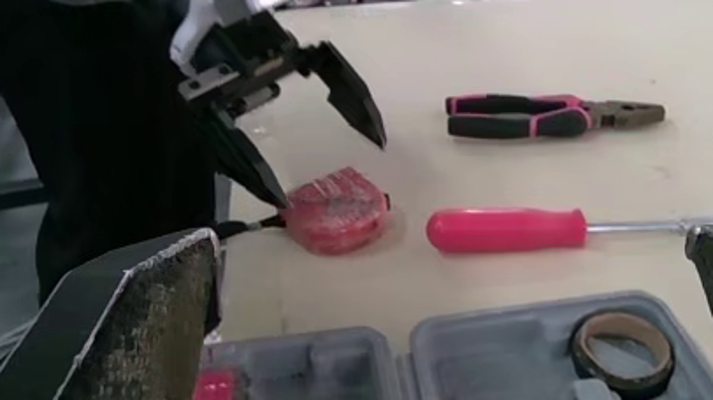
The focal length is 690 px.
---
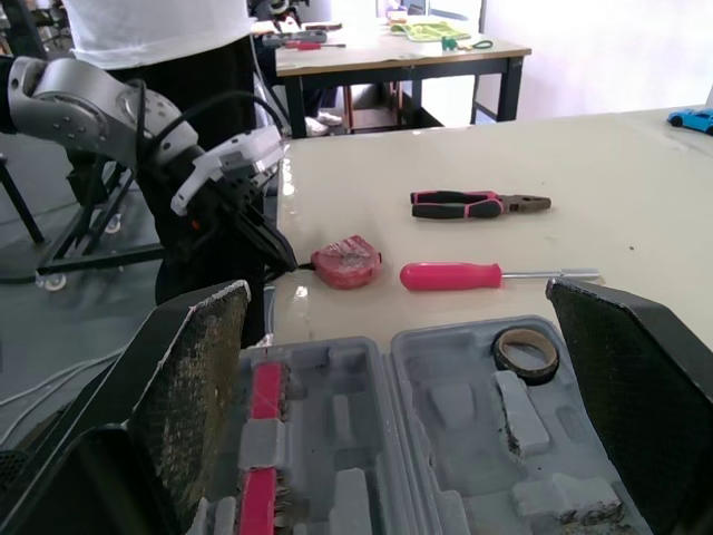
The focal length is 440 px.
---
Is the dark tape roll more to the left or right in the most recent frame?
right
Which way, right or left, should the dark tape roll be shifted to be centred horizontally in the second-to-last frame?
left
